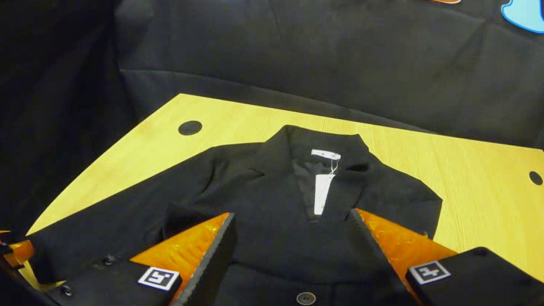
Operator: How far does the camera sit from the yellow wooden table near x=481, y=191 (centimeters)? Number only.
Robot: 32.3
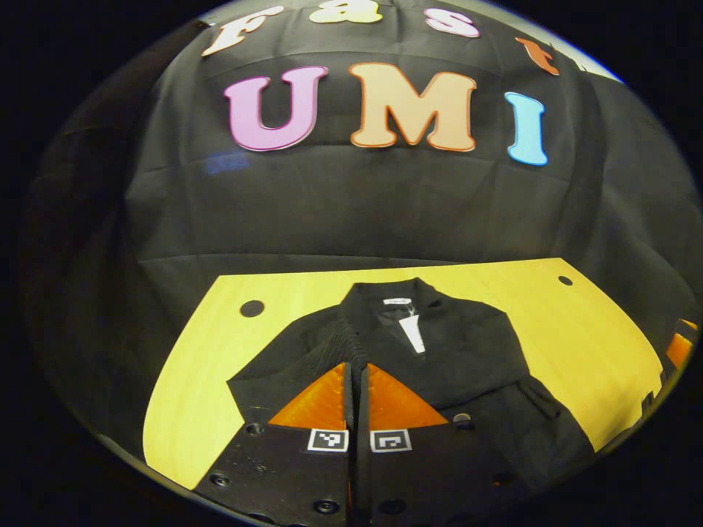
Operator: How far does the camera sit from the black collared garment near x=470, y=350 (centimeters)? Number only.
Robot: 28.6
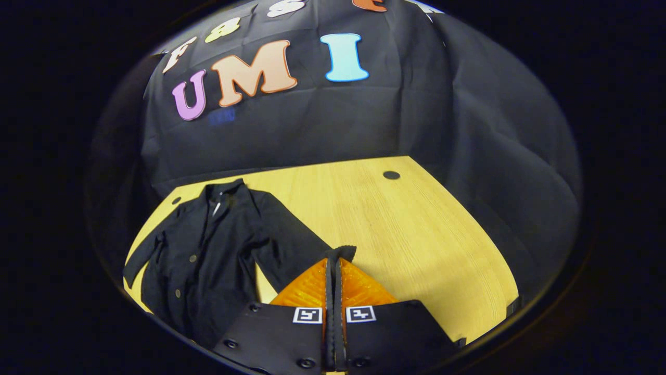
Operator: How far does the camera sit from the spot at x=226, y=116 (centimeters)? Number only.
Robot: 57.6
